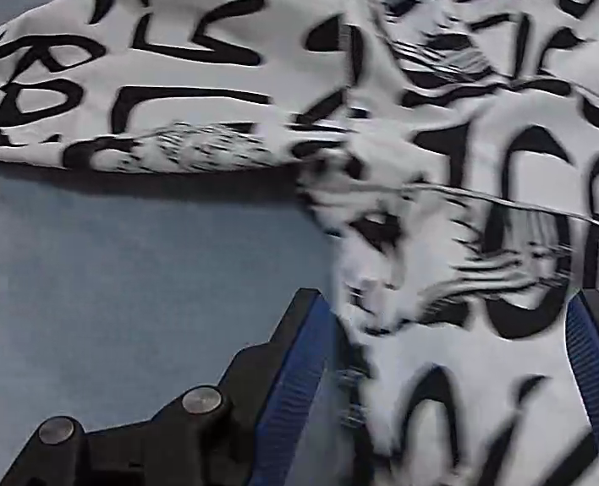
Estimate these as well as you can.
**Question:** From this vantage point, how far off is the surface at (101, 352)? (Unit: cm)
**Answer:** 22.7 cm

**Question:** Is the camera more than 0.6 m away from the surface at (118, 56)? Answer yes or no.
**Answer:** no

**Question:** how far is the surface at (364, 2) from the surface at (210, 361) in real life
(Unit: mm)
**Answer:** 215 mm

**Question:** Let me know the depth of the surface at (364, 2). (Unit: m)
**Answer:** 0.282 m

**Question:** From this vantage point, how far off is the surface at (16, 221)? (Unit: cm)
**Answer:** 26.6 cm

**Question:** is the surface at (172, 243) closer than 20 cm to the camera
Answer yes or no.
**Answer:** no

